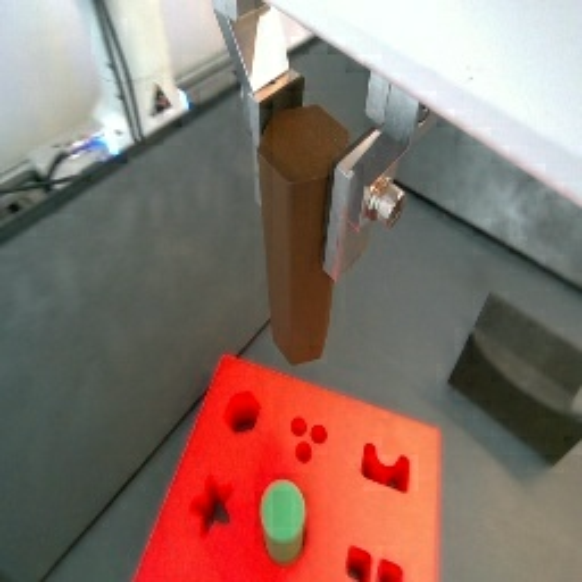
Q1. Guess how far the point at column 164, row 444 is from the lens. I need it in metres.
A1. 0.391 m

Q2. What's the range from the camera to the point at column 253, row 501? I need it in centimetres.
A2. 31.2 cm

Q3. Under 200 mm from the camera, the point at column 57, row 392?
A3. No

